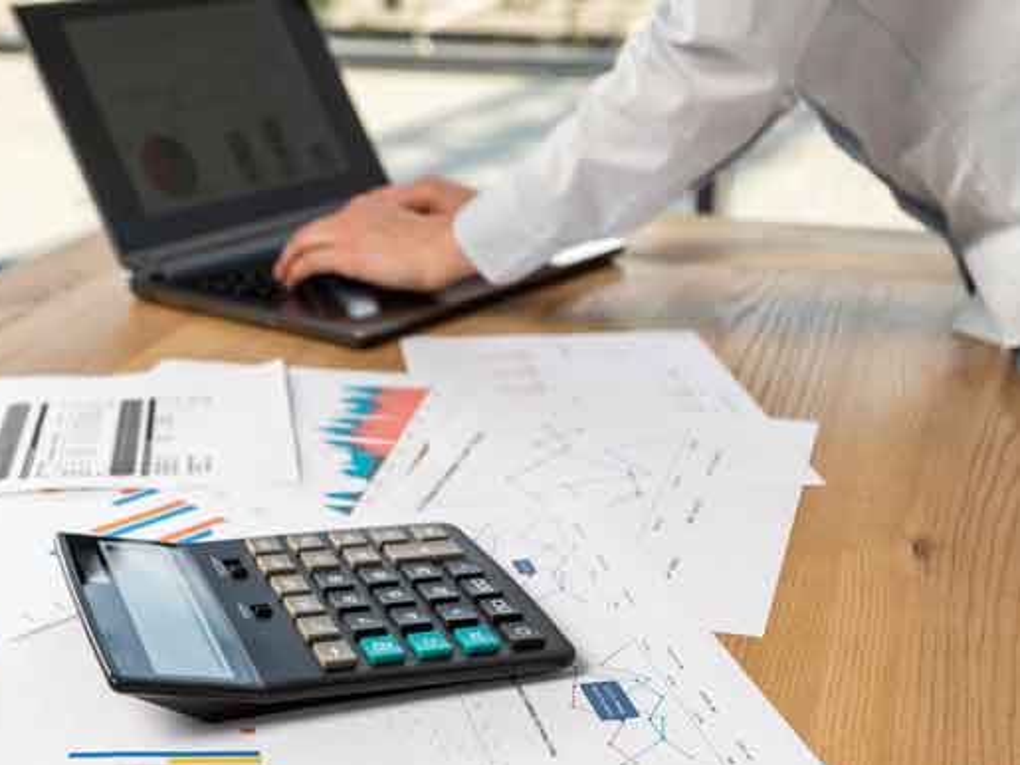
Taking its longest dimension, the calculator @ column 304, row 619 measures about 0.196 m.
